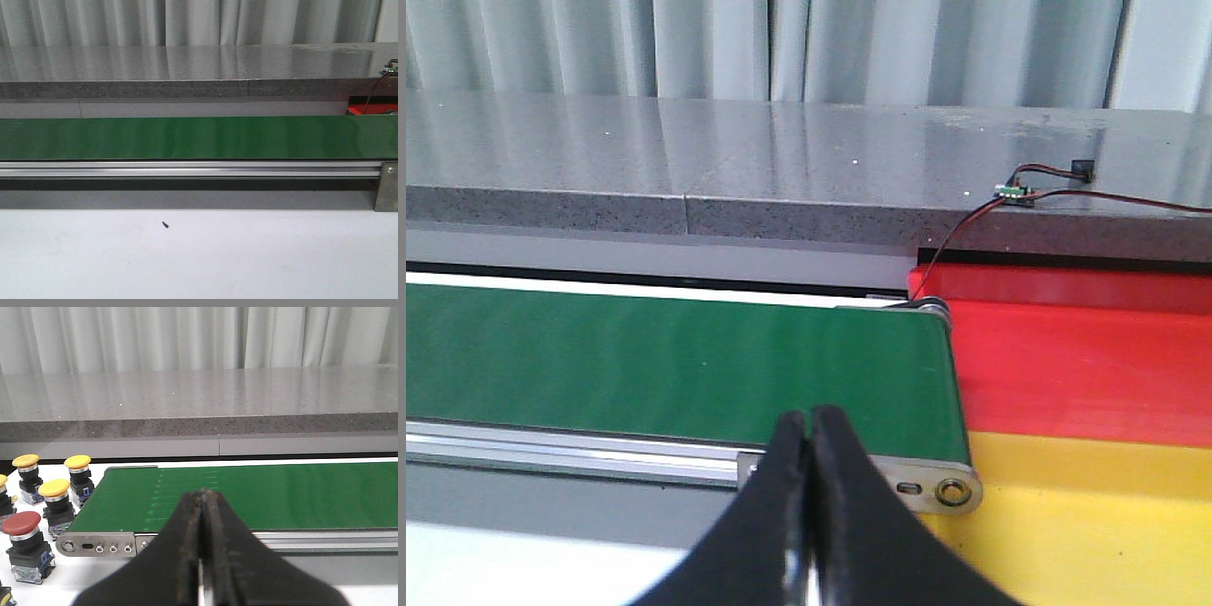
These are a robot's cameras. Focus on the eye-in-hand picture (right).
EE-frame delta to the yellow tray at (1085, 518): right 151 millimetres, down 170 millimetres, forward 183 millimetres
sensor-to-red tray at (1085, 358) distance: 496 millimetres
